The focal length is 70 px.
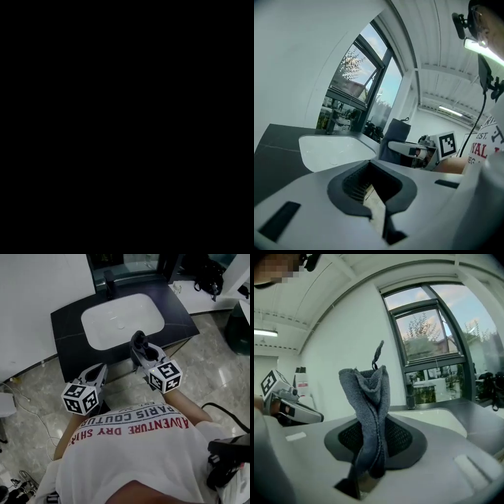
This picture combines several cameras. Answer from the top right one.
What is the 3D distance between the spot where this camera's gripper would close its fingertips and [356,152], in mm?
379

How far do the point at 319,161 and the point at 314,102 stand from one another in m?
0.402

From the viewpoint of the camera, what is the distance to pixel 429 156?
16.8cm

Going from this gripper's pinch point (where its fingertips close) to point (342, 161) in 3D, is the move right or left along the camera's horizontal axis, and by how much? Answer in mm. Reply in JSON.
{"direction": "left", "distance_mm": 161}

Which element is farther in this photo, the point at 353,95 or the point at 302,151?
the point at 353,95

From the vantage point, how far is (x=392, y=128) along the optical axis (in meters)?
0.211

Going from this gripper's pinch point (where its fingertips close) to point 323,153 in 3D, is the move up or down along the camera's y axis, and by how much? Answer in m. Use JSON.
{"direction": "down", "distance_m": 0.087}

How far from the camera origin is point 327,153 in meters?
0.299

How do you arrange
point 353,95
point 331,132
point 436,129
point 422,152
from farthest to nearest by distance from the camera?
point 436,129 > point 353,95 > point 331,132 > point 422,152

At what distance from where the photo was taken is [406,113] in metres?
2.753

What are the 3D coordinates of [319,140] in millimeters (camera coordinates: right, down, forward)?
(-352, 94, 350)

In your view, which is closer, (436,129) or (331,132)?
(331,132)

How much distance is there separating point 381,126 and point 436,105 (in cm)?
346.4

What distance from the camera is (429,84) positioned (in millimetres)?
2422

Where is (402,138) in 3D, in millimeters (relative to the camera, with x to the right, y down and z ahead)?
(66, 37, 203)

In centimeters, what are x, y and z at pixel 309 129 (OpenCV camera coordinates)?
(-47.6, 3.1, 37.9)

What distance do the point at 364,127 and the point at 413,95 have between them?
248.7 centimetres

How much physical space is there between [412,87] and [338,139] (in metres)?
3.124

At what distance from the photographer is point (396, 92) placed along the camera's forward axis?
6.886 ft

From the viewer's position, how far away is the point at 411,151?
0.594 feet

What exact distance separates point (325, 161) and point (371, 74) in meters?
1.318

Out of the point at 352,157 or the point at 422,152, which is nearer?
the point at 422,152

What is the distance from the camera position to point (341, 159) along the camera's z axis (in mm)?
310

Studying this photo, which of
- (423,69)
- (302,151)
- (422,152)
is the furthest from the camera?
(423,69)

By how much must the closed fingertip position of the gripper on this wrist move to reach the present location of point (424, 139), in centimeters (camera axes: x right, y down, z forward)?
(15.1, -0.7, 10.9)

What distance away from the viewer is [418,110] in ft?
13.397

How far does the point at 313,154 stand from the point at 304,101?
0.355m
